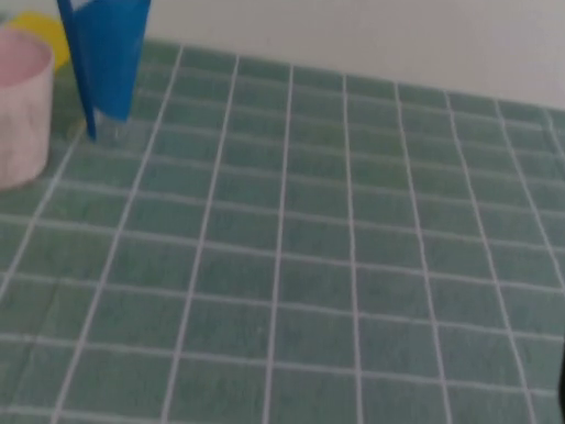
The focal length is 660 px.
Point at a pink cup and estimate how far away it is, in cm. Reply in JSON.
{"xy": [22, 116], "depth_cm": 38.5}
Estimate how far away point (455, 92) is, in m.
0.646
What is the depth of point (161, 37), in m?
0.607
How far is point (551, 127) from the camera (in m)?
0.633
